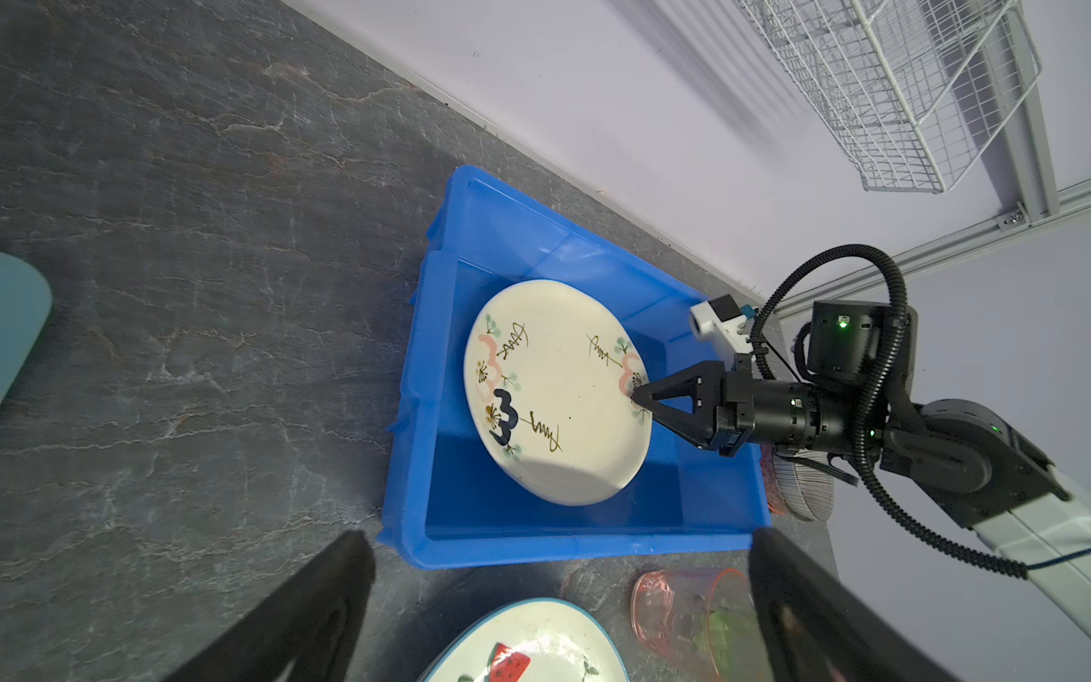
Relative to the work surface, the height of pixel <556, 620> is 3.0 centimeters.
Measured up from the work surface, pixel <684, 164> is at 9.1 centimeters.
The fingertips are 22.1 centimeters off the work surface.
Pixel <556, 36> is 10.6 centimeters above the work surface.
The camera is 30.6 centimeters above the work surface.
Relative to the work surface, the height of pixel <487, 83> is 2.3 centimeters.
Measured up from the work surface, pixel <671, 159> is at 8.4 centimeters.
